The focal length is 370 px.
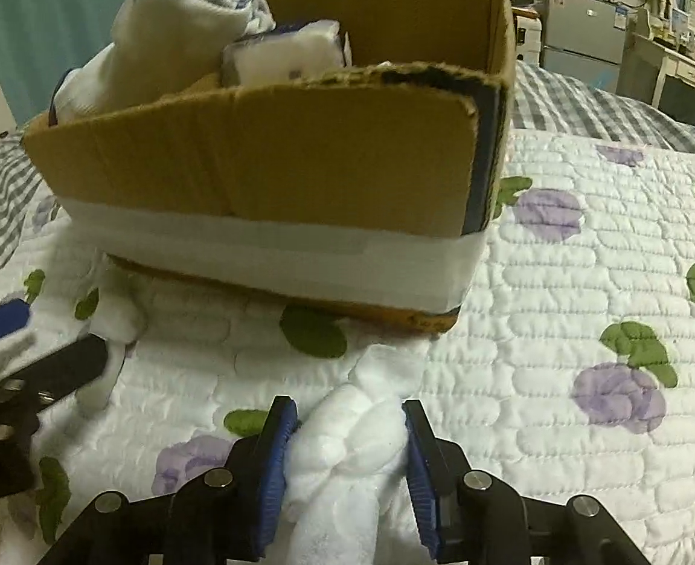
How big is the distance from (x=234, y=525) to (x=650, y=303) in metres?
0.213

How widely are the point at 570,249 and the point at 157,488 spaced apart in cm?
23.8

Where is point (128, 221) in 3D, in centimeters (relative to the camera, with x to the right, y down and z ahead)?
(-9.7, -2.9, 14.4)

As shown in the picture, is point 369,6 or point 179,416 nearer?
point 179,416

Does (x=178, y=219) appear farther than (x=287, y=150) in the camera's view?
Yes

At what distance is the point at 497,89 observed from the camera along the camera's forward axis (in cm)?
7.0

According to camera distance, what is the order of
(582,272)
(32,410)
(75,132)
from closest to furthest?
(32,410), (75,132), (582,272)

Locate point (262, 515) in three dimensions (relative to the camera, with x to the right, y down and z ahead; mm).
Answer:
(-17, 47, 64)

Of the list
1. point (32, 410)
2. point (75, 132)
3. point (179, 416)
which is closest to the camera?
point (32, 410)

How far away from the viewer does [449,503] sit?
6.6 centimetres

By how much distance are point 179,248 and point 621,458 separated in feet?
0.682

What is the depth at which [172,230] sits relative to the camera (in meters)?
0.139

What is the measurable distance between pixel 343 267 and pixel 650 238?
0.652 feet

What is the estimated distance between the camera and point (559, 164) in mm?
223

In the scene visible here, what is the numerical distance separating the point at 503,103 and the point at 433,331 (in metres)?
0.107

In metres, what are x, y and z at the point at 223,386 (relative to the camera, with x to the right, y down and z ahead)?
(-0.057, 0.046, 0.158)

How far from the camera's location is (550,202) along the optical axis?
20.3cm

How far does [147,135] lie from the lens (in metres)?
0.100

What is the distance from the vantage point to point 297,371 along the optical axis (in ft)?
0.521

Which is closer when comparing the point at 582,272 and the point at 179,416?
the point at 179,416

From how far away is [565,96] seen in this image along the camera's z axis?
0.290 m

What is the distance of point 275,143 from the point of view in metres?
0.094

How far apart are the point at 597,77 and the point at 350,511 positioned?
1889 mm
